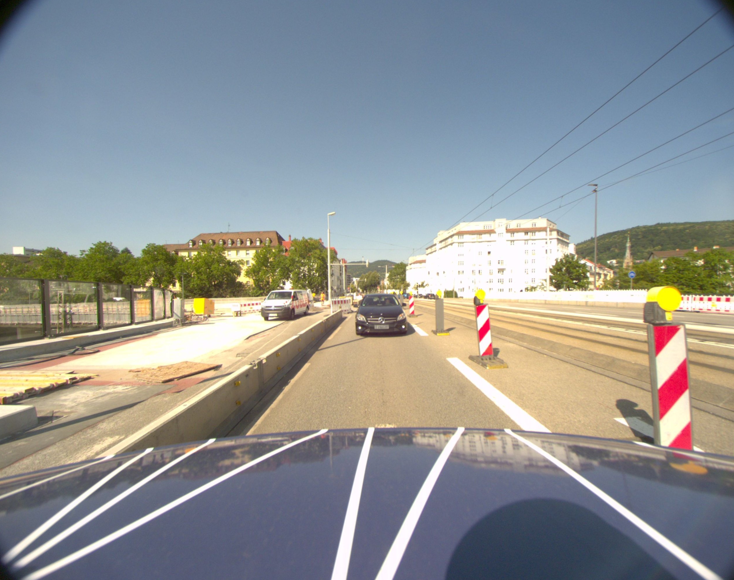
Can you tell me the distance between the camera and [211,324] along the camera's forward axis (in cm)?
1652

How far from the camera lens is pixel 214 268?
225ft

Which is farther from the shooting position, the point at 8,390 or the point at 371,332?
the point at 371,332

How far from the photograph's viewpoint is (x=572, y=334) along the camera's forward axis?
786 centimetres

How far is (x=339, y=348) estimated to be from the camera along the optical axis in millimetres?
7755

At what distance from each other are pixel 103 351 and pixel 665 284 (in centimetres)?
8100

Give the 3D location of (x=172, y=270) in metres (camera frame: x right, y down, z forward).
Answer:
(-51.66, -5.17, 71.64)

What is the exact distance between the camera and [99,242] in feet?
239

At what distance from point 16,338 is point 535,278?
399 ft

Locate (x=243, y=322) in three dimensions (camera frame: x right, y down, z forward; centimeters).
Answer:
(-779, 209, 1690)

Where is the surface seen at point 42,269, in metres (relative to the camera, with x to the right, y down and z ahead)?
(-91.53, -5.58, 76.63)

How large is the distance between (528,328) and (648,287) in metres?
67.1

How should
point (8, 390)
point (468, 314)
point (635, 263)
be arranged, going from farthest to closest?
point (635, 263), point (468, 314), point (8, 390)

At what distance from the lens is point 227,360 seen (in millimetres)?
7241

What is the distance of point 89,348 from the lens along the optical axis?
872 centimetres

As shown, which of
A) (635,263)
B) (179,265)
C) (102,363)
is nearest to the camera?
(102,363)

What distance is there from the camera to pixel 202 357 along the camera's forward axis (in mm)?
7641

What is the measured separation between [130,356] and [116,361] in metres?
0.62

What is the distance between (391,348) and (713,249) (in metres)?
87.3

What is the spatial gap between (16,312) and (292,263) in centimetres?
4100

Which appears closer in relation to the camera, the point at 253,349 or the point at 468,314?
the point at 253,349

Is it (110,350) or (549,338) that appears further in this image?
(110,350)

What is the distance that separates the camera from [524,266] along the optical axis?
7852 centimetres
